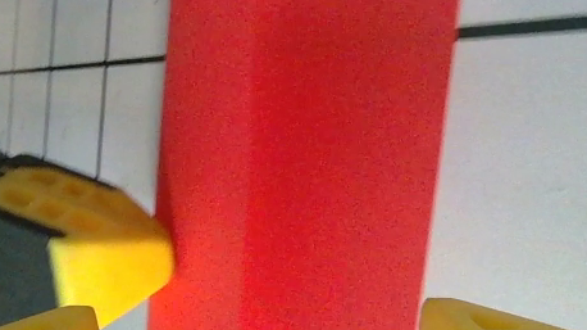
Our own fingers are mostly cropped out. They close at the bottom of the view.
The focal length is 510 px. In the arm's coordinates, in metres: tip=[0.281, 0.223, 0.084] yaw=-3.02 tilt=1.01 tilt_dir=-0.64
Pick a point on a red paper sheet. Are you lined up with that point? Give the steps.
Red paper sheet: pixel (305, 81)
Spot straight below the gripper: (455, 289)
Offset right in the picture ≈ -0.050 m
Offset up in the picture ≈ 0.071 m
Picture right, in the arm's axes = (cos(yaw), sin(yaw)) = (cos(-3.02), sin(-3.02)) = (-0.993, -0.121)
Picture up, in the arm's axes = (-sin(yaw), cos(yaw)) = (0.121, -0.993)
Move = offset right · picture right + offset up · picture up = -0.050 · (-0.993, -0.121) + 0.071 · (0.121, -0.993) = (0.058, -0.064) m
New position = tip + move = (0.281, 0.223) + (0.058, -0.064) = (0.339, 0.159) m
Length of the move = √(0.058² + (-0.064)²) = 0.086 m
Lined up (within 0.02 m)? 0.086 ≥ 0.02, so no
